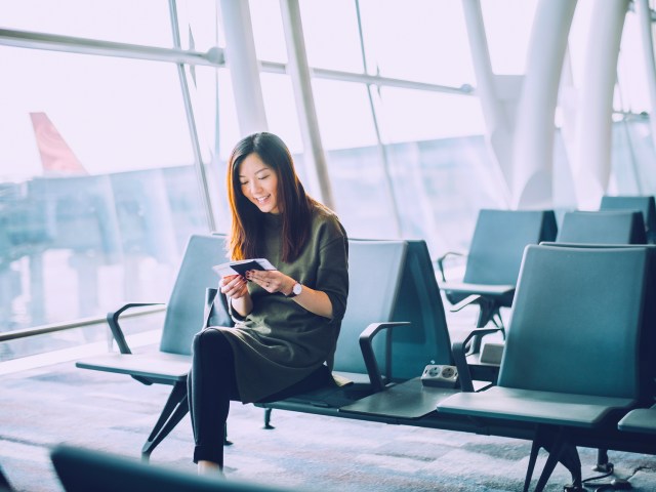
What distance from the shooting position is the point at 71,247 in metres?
6.41

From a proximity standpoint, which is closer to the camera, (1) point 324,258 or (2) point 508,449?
(1) point 324,258

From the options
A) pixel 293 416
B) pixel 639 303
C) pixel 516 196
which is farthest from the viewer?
pixel 516 196

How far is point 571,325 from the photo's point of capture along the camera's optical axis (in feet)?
9.50

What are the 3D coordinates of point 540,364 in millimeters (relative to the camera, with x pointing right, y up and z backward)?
(739, -412, -2922)

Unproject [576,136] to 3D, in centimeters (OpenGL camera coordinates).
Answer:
(301, 132, -1019)

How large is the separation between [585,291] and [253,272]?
115 cm

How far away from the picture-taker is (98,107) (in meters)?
6.38

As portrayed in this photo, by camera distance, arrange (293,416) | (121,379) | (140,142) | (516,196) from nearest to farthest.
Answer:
(293,416)
(121,379)
(140,142)
(516,196)

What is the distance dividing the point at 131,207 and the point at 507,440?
414cm

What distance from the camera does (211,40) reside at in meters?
6.50

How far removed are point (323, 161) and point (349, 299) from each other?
331 centimetres

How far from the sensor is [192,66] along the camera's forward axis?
635 centimetres

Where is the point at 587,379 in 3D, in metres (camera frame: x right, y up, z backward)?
(0.87, -0.45, -2.82)

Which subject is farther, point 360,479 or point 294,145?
point 294,145

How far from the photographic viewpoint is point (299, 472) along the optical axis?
342cm

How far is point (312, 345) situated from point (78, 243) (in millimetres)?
3945

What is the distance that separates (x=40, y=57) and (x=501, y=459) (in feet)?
13.7

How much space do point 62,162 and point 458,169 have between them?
6.37 metres

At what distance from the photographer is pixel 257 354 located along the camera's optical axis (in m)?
2.90

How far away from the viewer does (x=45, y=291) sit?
611 centimetres

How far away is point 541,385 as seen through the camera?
2.90 metres

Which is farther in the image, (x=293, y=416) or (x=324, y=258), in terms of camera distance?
(x=293, y=416)
